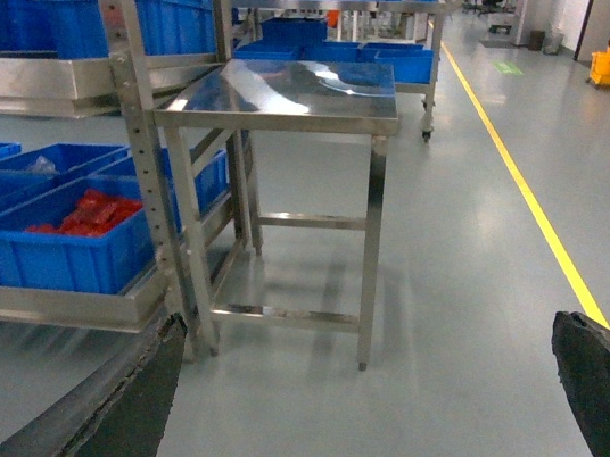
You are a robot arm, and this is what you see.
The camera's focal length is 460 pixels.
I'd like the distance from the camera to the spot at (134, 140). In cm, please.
around 101.5 cm
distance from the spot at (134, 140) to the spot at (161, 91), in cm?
around 16.5 cm
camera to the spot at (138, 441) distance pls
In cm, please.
around 8.1 cm
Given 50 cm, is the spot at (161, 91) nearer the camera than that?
no
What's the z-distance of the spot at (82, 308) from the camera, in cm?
around 113.1 cm
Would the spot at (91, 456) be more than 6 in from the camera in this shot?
no
